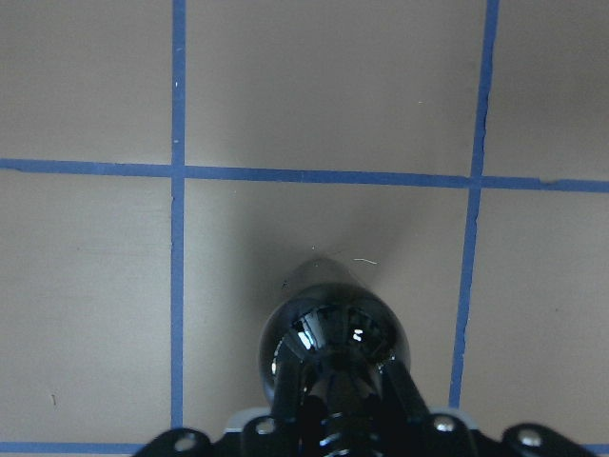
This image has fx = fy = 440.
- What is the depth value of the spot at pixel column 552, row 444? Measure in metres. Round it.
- 0.10 metres
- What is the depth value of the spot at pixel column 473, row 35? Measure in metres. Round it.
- 0.35 metres
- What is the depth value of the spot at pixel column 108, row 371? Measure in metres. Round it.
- 0.37 metres
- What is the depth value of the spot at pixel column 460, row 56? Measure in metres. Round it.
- 0.35 metres
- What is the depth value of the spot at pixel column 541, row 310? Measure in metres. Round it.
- 0.38 metres
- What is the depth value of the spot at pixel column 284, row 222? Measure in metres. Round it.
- 0.36 metres
